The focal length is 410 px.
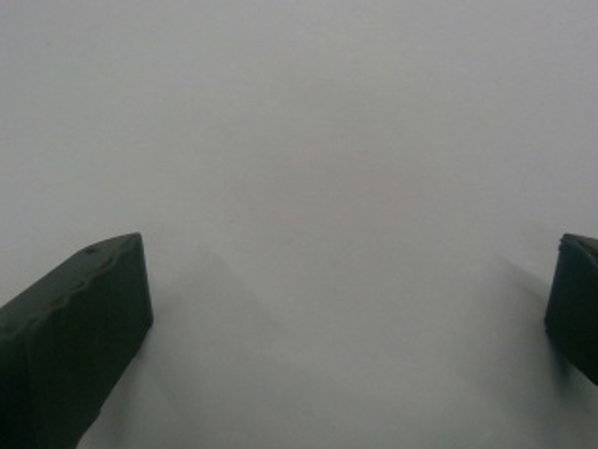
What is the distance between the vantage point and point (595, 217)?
0.103m

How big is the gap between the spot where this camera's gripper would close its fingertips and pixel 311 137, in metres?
0.033

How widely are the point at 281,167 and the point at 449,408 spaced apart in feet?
0.236

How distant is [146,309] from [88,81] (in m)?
0.083

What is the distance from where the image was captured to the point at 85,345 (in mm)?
64

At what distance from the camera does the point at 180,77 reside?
0.129 metres

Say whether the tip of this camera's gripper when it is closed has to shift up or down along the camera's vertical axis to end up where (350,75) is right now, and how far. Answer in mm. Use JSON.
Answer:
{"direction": "up", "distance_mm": 53}

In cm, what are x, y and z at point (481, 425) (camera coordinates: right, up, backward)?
(3.8, -4.2, -8.4)

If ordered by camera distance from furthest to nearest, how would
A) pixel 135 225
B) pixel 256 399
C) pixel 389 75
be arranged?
1. pixel 389 75
2. pixel 135 225
3. pixel 256 399

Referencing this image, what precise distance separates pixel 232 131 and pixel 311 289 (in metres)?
0.052

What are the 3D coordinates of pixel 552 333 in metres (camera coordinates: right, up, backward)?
(0.057, -0.025, -0.089)

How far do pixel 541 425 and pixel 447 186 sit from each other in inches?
2.35

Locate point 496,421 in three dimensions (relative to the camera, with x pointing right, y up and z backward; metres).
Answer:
(0.042, -0.041, -0.084)

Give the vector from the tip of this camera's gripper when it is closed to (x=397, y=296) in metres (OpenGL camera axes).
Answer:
(0.011, -0.011, 0.016)

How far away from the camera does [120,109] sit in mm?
124

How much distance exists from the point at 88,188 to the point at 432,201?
9.3 cm

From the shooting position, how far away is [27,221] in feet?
0.353

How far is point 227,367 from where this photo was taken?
0.091 m

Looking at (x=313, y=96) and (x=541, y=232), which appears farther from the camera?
(x=313, y=96)

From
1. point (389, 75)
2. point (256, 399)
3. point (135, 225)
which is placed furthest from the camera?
point (389, 75)

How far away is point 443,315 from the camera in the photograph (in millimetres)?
94

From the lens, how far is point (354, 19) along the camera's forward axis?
0.140m

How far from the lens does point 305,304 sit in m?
0.096

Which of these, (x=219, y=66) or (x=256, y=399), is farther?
(x=219, y=66)

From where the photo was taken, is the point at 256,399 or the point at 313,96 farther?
the point at 313,96

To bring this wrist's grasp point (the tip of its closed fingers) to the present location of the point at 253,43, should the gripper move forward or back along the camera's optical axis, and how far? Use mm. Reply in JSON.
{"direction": "forward", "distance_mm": 23}

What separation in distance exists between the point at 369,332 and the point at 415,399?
0.056 feet
